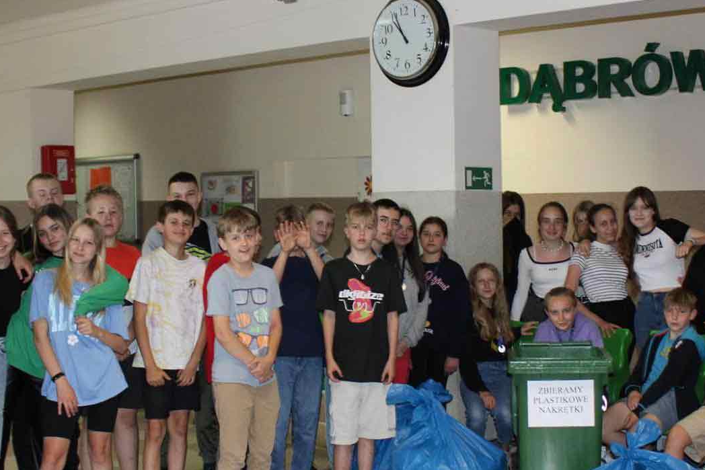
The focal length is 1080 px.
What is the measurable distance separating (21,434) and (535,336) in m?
2.68

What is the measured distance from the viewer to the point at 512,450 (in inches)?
231

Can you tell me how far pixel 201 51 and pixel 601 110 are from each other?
10.4 ft

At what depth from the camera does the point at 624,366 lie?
239 inches

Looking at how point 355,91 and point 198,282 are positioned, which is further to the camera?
point 355,91

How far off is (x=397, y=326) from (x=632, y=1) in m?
2.28

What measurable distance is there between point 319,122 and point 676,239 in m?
4.78

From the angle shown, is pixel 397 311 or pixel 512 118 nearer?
pixel 397 311

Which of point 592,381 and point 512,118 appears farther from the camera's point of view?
point 512,118

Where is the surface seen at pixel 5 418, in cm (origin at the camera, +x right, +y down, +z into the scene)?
(-167, 89, 519)

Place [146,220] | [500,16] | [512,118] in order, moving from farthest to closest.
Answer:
[146,220], [512,118], [500,16]

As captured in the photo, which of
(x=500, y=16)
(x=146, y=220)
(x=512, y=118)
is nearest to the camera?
(x=500, y=16)

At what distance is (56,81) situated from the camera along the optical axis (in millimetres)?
9335

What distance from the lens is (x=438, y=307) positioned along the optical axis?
235 inches

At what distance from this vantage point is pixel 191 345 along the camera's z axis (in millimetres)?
5020

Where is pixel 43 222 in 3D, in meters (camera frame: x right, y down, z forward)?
(-1.43, -0.06, 4.99)

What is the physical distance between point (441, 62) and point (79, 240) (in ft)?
9.28

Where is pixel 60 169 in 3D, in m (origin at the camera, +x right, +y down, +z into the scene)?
(-2.68, -0.60, 9.91)

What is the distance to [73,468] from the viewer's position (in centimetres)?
534

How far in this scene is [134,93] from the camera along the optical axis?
40.6ft

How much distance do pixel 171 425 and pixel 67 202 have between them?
217 inches

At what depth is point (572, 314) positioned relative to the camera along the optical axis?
5.59 metres

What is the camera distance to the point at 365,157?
33.2 feet
